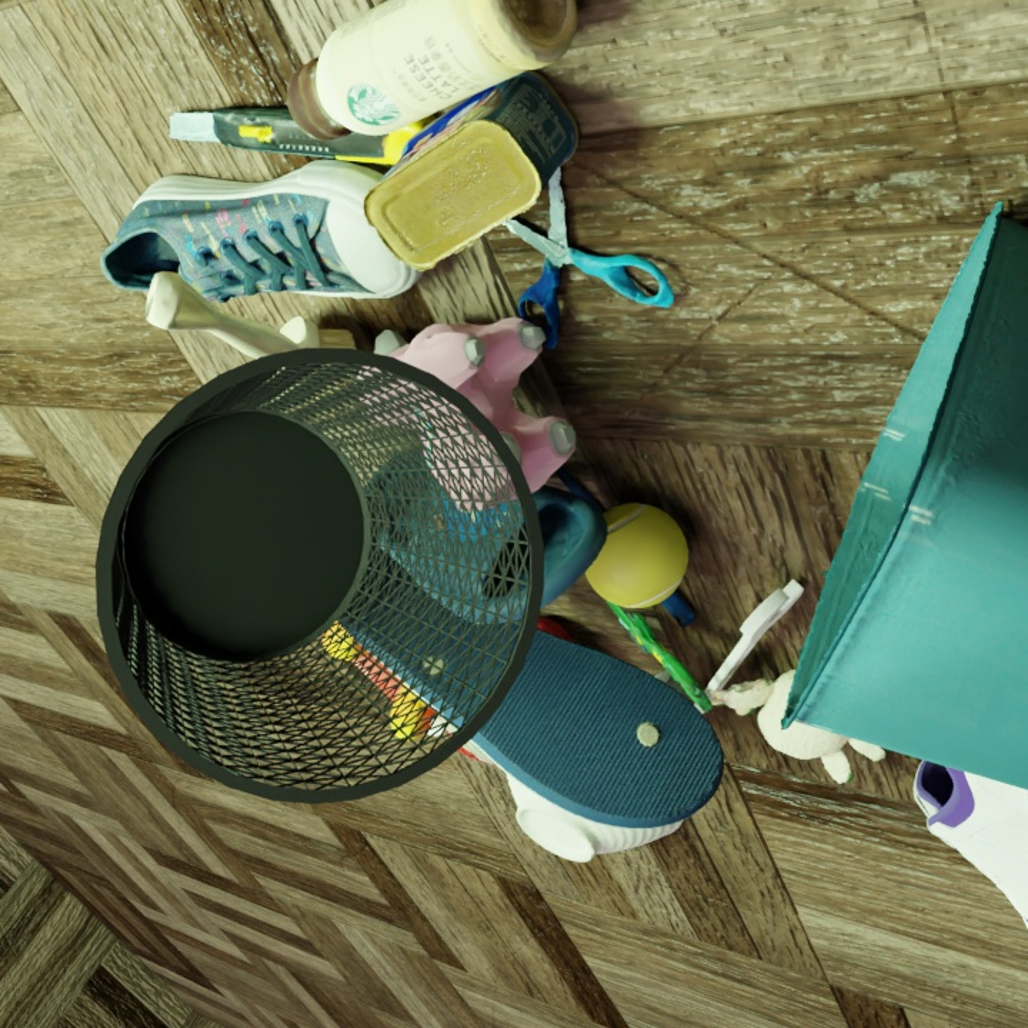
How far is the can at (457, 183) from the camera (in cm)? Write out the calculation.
Opposite edges: (374, 228), (569, 111)
Physical span parallel to the image plane ≈ 11.1 cm
Span in the image = sqrt((569 - 374)^2 + (228 - 111)^2) = 227 px
Focal length ≈ 1310 px
Depth = focal length * physical span / span in the image = 1310 * 11.1 / 227 = 64.1 cm
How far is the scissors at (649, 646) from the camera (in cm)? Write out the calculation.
Opposite edges: (607, 595), (705, 712)
Physical span parallel to the image plane ≈ 10.2 cm
Span in the image = sqrt((705 - 607)^2 + (712 - 595)^2) = 153 px
Depth = focal length * physical span / span in the image = 1310 * 10.2 / 153 = 87.3 cm
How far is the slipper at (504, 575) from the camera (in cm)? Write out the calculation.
Opposite edges: (440, 527), (606, 527)
Physical span parallel to the image plane ≈ 10.5 cm
Span in the image = 606 - 440 = 166 px
Depth = focal length * physical span / span in the image = 1310 * 10.5 / 166 = 82.9 cm
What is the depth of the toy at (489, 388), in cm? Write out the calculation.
Opposite edges: (386, 330), (551, 477)
Physical span parallel to the image plane ≈ 13.1 cm
Span in the image = sqrt((551 - 386)^2 + (477 - 330)^2) = 221 px
Depth = focal length * physical span / span in the image = 1310 * 13.1 / 221 = 77.7 cm
